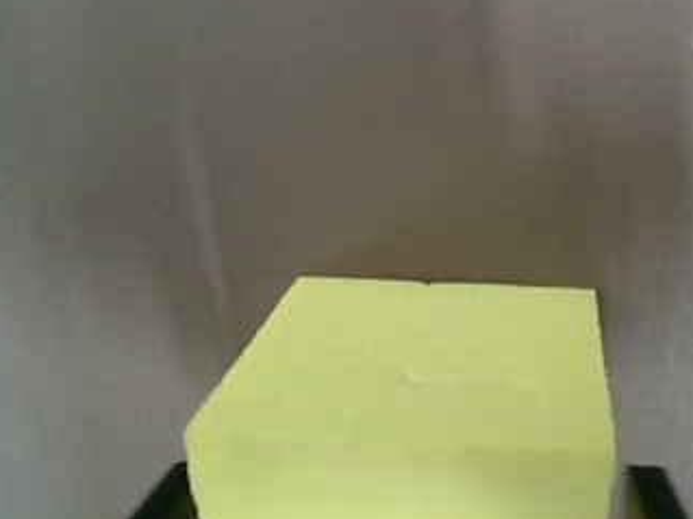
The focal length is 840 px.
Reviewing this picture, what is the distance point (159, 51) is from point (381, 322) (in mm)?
71

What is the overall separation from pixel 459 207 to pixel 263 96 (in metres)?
0.045

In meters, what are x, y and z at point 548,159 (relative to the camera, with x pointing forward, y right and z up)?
(0.159, 0.039, 0.019)

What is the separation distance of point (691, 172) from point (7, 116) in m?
0.141

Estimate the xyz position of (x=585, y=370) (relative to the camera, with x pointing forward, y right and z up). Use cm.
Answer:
(13.4, 3.9, -1.8)

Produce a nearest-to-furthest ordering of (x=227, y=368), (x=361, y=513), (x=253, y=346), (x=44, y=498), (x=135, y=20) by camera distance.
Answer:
(x=361, y=513) < (x=253, y=346) < (x=135, y=20) < (x=227, y=368) < (x=44, y=498)

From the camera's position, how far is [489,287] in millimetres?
169

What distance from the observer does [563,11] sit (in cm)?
14.9

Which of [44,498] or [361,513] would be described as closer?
[361,513]

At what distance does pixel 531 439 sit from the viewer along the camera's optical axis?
11.6cm

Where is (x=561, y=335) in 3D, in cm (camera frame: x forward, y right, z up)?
(14.6, 3.8, -1.3)

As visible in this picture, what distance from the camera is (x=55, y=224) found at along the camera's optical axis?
193 millimetres

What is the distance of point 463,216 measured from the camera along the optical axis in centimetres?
16.8

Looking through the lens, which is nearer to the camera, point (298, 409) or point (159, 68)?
point (298, 409)

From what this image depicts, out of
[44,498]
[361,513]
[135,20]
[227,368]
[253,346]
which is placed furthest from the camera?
[44,498]

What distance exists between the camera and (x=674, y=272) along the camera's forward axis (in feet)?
0.525

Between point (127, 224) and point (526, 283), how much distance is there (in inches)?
3.38

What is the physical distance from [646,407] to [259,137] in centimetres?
9.7

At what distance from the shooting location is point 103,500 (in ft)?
0.706

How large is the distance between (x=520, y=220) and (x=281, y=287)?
53 millimetres

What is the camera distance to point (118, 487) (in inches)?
8.37

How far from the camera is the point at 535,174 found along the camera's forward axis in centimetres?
16.1

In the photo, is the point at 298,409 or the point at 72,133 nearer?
the point at 298,409
